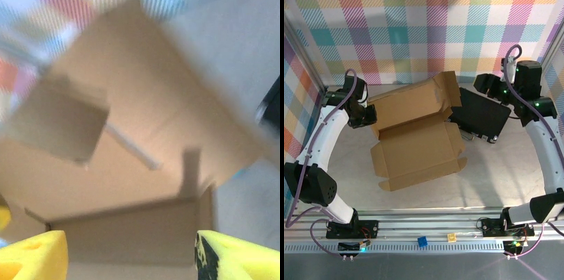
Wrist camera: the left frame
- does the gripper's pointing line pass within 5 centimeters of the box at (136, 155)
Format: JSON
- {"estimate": true}
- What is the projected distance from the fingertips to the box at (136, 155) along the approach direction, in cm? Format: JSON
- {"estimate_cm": 11.3}
